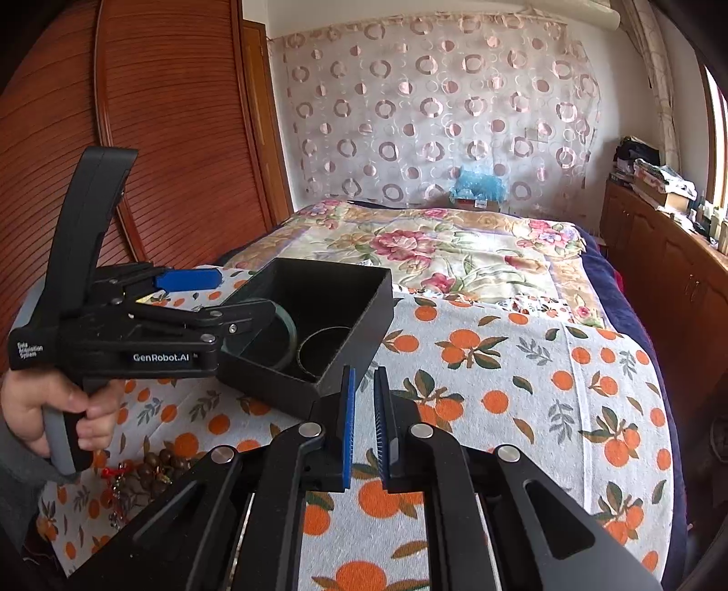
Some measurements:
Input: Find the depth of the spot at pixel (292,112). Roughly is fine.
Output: Approx. 1771 millimeters
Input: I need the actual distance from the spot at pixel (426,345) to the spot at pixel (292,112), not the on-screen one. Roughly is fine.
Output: Approx. 2268 millimeters
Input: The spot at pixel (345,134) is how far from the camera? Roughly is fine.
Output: Approx. 1790 millimeters
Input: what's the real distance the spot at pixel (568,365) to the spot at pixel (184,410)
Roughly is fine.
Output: Approx. 341 millimeters
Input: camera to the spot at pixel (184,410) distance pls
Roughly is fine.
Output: Approx. 201 millimeters
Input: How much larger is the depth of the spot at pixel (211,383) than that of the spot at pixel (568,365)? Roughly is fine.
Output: Approx. 33 millimeters
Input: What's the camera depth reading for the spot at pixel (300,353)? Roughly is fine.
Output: Approx. 230 millimeters
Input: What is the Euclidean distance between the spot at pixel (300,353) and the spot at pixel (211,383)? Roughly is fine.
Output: Approx. 92 millimeters
